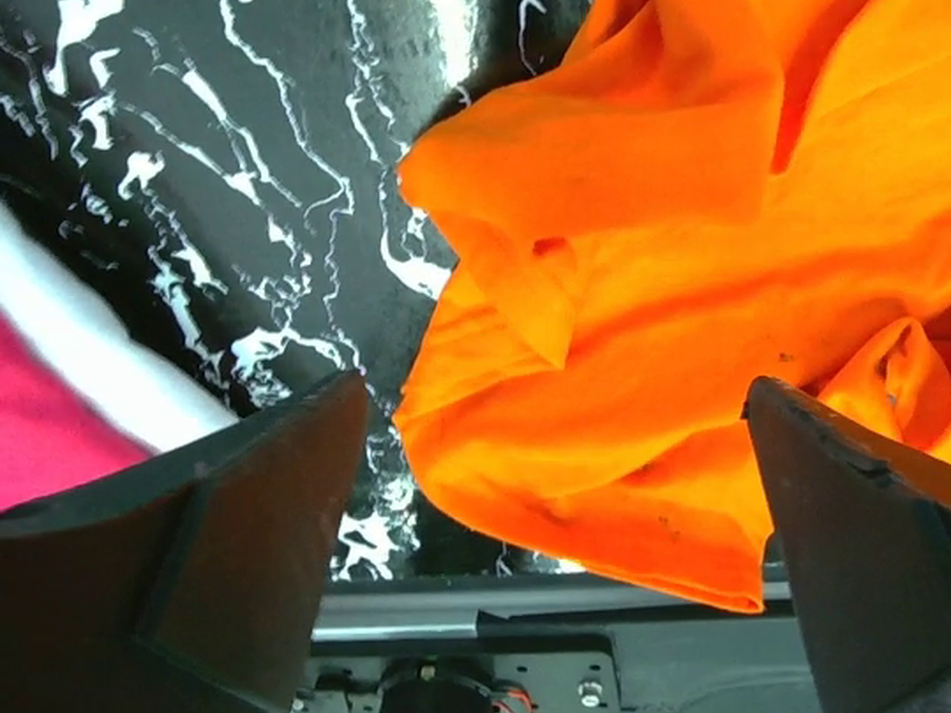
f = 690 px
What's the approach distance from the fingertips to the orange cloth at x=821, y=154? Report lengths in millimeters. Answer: 93 millimeters
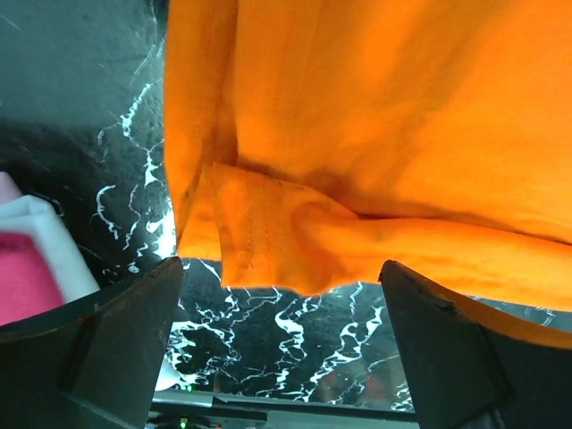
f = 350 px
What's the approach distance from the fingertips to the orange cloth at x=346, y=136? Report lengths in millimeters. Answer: 27 millimeters
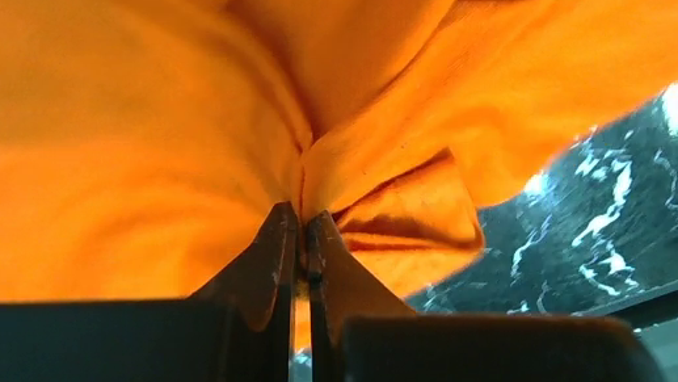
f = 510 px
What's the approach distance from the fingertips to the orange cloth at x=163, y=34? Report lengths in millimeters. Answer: 27 millimeters
